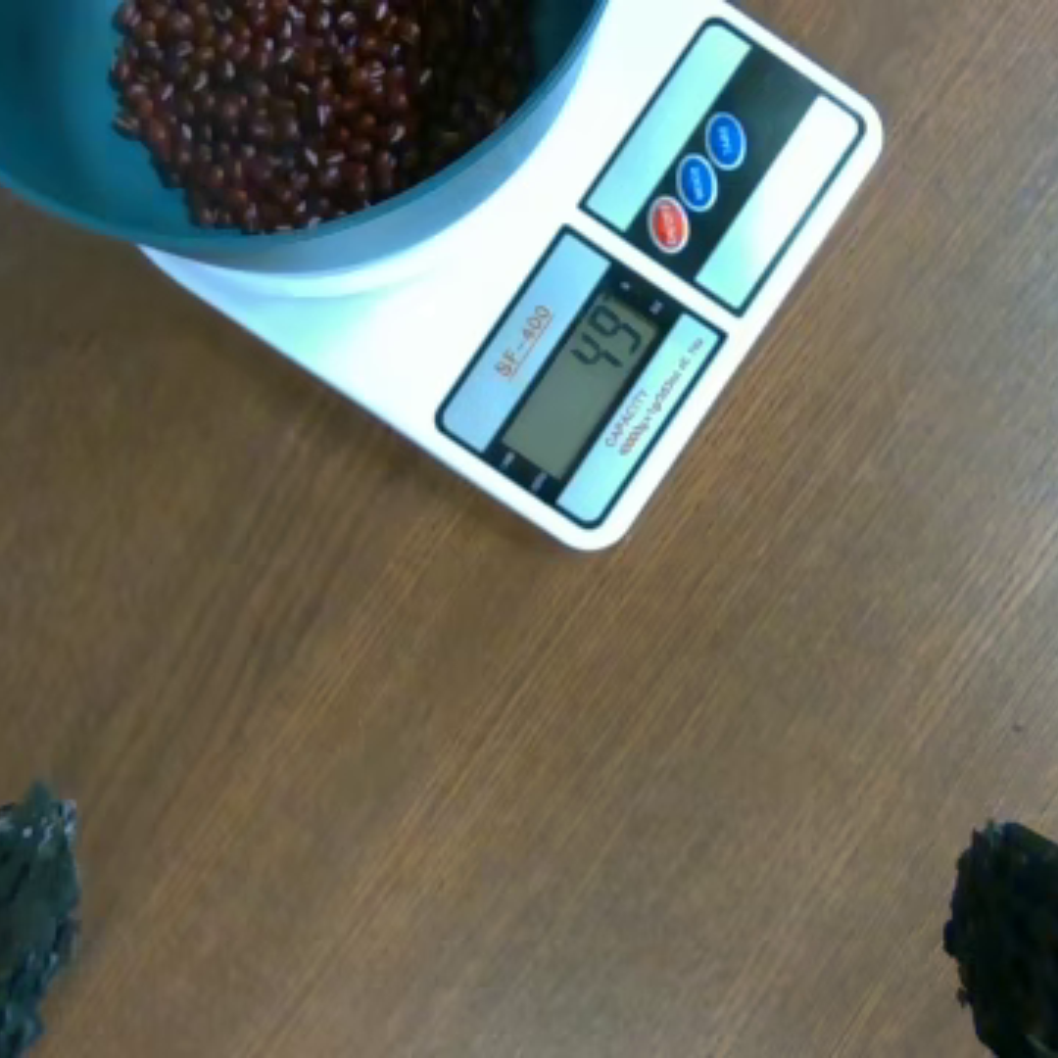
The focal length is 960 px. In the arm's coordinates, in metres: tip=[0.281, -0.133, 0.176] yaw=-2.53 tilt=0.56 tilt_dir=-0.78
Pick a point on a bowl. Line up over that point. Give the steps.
Bowl: at (63, 160)
Spot straight below the gripper: (597, 704)
Error right in the picture ~ -0.128 m
Error up in the picture ~ 0.136 m
Picture right, in the arm's axes = (cos(yaw), sin(yaw)) = (cos(-2.53), sin(-2.53)) = (-0.819, -0.574)
Picture up, in the arm's axes = (-sin(yaw), cos(yaw)) = (0.574, -0.819)
Move = error right * picture right + error up * picture up = -0.128 * (-0.819, -0.574) + 0.136 * (0.574, -0.819) = (0.183, -0.038) m
Goal = tip + move = (0.281, -0.133) + (0.183, -0.038) = (0.464, -0.171) m
Distance to move = sqrt(0.183**2 + (-0.038)**2) = 0.187 m
Lined up before the move (within 0.02 m)? 0.187 >= 0.02, so no
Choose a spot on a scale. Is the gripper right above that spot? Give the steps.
Scale: at (603, 339)
Spot straight below the gripper: (597, 704)
Error right in the picture ~ 0.003 m
Error up in the picture ~ 0.103 m
Picture right, in the arm's axes = (cos(yaw), sin(yaw)) = (cos(-2.53), sin(-2.53)) = (-0.819, -0.574)
Picture up, in the arm's axes = (-sin(yaw), cos(yaw)) = (0.574, -0.819)
Move = error right * picture right + error up * picture up = 0.003 * (-0.819, -0.574) + 0.103 * (0.574, -0.819) = (0.057, -0.086) m
Goal = tip + move = (0.281, -0.133) + (0.057, -0.086) = (0.338, -0.219) m
Distance to move = sqrt(0.057**2 + (-0.086)**2) = 0.103 m
Lined up (within 0.02 m)? 0.103 >= 0.02, so no
